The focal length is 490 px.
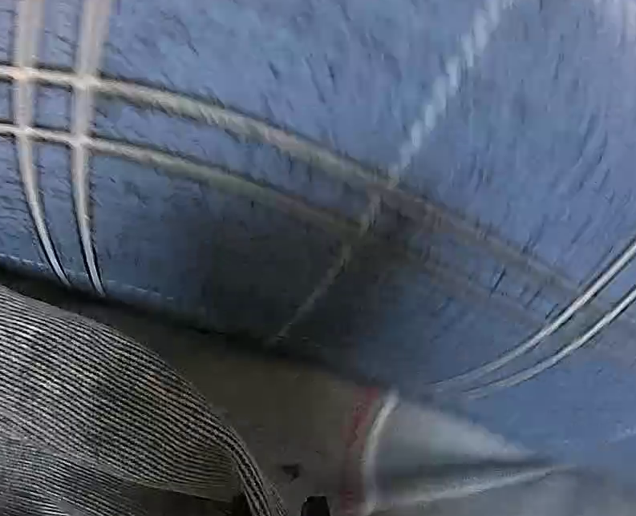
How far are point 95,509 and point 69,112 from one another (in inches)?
3.81

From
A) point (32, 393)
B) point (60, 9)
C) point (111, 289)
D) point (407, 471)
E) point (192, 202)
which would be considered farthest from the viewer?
point (407, 471)

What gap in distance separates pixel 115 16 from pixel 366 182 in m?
0.070

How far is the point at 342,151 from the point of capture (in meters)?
0.115

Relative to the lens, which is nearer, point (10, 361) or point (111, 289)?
point (10, 361)

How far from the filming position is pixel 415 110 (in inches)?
4.19

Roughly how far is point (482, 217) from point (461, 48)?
0.047m

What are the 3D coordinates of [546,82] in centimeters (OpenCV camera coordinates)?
(5.0, -4.1, 9.6)

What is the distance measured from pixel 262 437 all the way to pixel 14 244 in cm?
10.7

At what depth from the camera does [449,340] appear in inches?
6.28

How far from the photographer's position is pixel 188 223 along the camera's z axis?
0.131 metres

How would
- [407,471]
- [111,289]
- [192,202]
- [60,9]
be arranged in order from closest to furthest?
1. [60,9]
2. [192,202]
3. [111,289]
4. [407,471]

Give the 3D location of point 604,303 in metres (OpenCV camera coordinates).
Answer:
(0.090, 0.009, 0.137)

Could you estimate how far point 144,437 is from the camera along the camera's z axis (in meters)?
0.106

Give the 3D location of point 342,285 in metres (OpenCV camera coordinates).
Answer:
(0.007, 0.008, 0.147)

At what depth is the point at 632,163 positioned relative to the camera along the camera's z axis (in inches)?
4.07

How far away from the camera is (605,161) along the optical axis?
105 mm

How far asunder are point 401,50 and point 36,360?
0.362 feet

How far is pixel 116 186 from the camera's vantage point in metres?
0.121

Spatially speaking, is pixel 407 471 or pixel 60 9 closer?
pixel 60 9

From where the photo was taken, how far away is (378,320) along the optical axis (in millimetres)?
156

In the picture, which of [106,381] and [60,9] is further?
[106,381]

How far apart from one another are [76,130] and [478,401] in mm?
169
